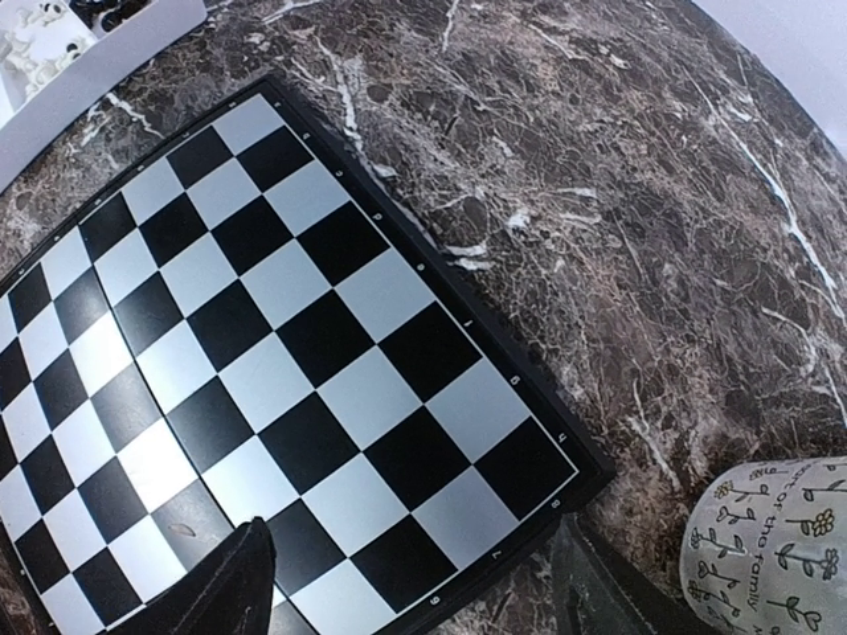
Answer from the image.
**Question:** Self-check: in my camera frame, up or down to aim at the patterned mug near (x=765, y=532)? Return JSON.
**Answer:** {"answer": "down"}

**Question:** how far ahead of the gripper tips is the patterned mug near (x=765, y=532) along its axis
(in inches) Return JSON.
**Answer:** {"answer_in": 0.5}

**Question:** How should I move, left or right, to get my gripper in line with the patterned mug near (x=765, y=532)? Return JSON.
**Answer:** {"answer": "right"}

